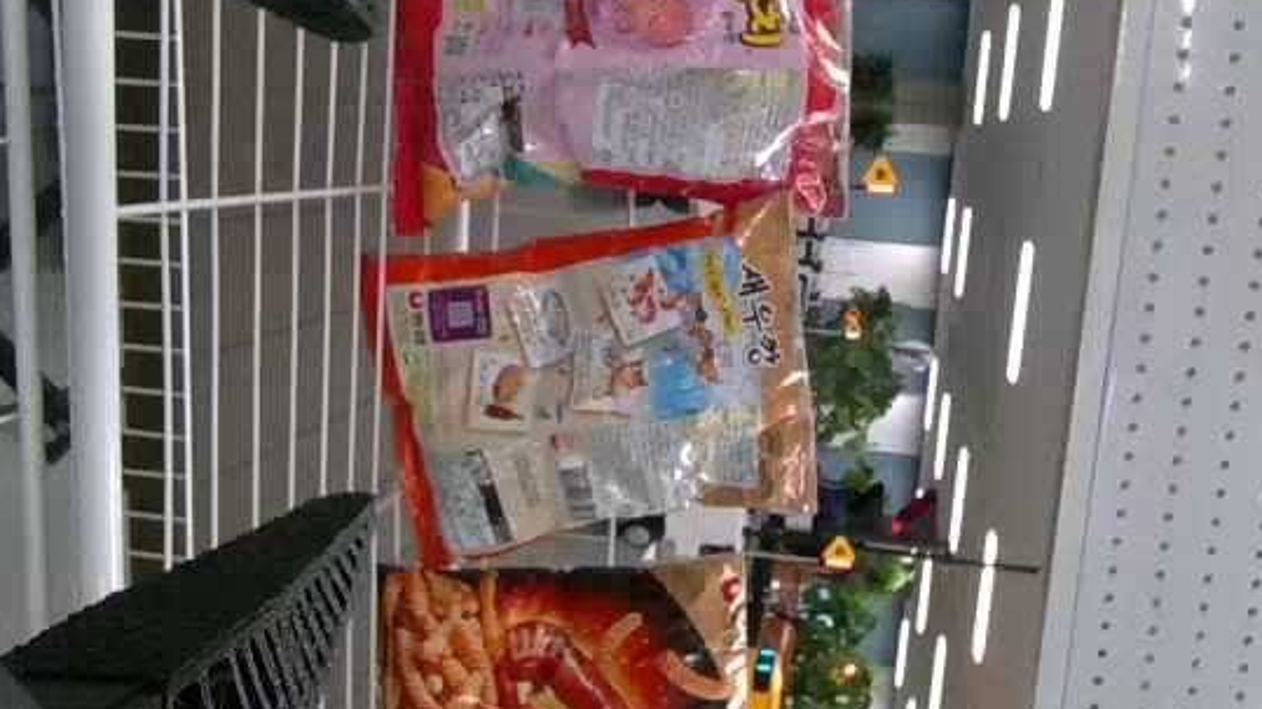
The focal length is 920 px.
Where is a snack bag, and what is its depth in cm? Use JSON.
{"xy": [593, 684], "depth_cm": 46.6}
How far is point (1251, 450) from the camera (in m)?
0.48
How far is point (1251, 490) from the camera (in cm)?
48.3
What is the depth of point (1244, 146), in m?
0.46
